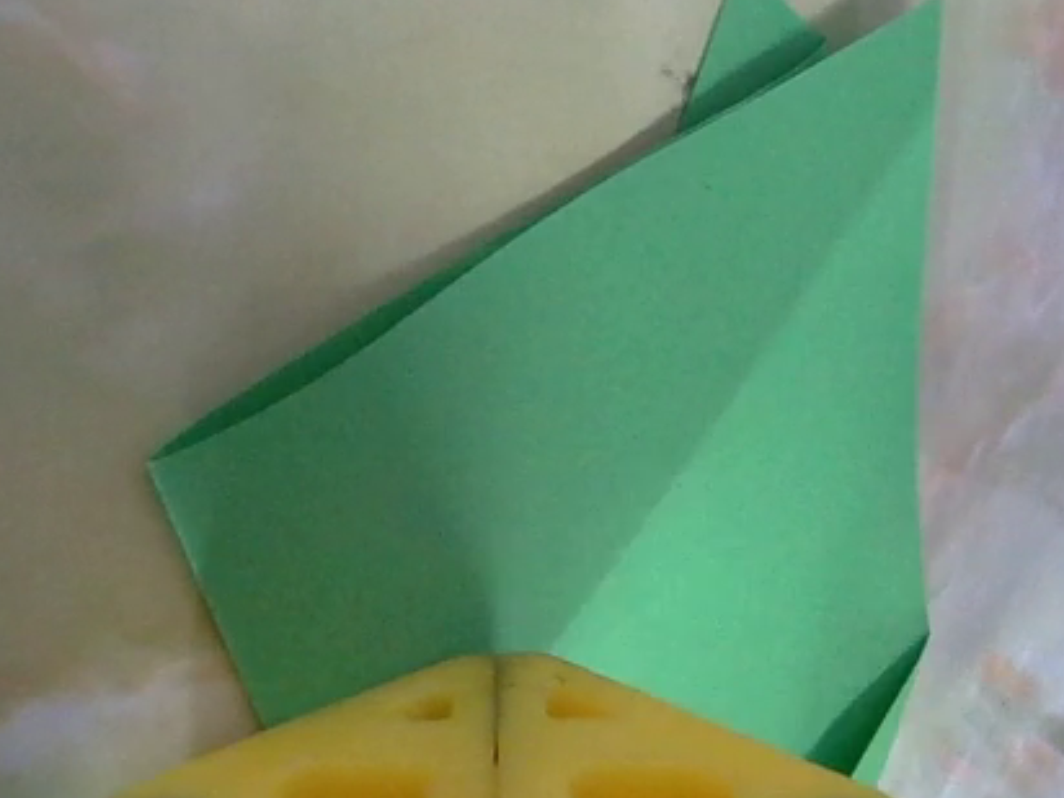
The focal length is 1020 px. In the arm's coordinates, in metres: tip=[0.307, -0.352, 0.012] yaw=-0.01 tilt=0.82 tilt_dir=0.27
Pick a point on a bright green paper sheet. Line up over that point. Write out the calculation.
Bright green paper sheet: pixel (615, 448)
Going straight down, the gripper lands at: (497, 641)
Gap right in the picture ≈ 0.014 m
Gap up in the picture ≈ 0.016 m
Picture right, in the arm's axes = (cos(yaw), sin(yaw)) = (cos(-0.01), sin(-0.01)) = (1.000, -0.010)
Picture up, in the arm's axes = (-sin(yaw), cos(yaw)) = (0.010, 1.000)
Move = gap right × picture right + gap up × picture up = 0.014 × (1.000, -0.010) + 0.016 × (0.010, 1.000) = (0.014, 0.016) m
Target = tip + move = (0.307, -0.352) + (0.014, 0.016) = (0.321, -0.336) m
Length of the move = √(0.014² + 0.016²) = 0.021 m
Lined up before moving (within 0.02 m)? 0.021 ≥ 0.02, so no
